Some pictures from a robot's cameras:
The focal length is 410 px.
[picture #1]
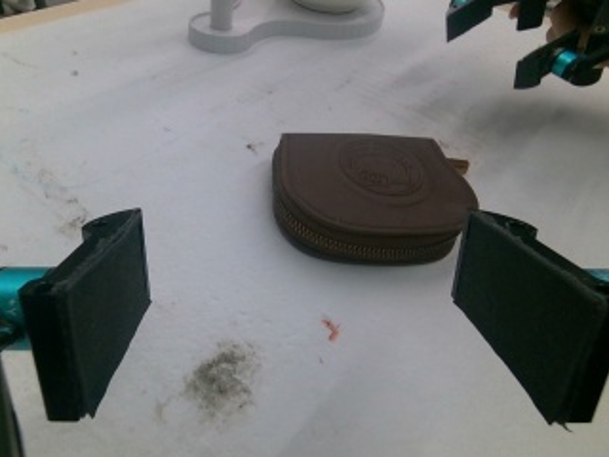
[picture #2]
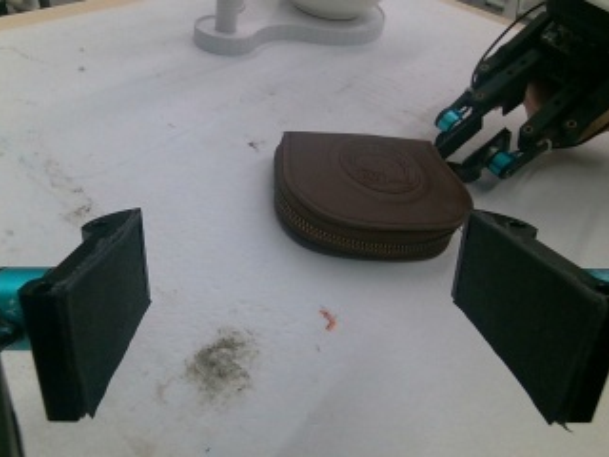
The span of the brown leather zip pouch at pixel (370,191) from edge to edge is 0.109 m.
